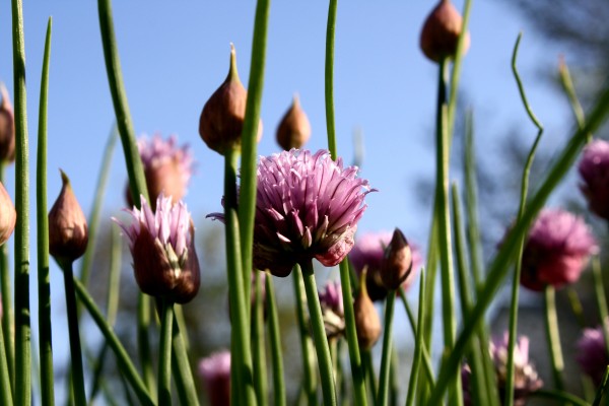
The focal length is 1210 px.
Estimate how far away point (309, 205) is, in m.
0.241
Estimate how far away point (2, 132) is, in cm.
31.6
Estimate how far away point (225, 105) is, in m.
0.248
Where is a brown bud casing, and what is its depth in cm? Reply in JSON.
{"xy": [225, 114], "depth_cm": 24.8}
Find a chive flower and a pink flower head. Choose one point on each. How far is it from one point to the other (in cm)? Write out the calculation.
Chive flower: at (163, 250), depth ≈ 24.3 cm
Pink flower head: at (306, 210), depth ≈ 24.1 cm
Gap across the image ≈ 3.0 cm
Depth gap = 24.3 - 24.1 = 0.2 cm
Straight-line distance = sqrt(gap across the image^2 + depth gap^2) = sqrt(3.0^2 + 0.2^2) = 3.0 cm
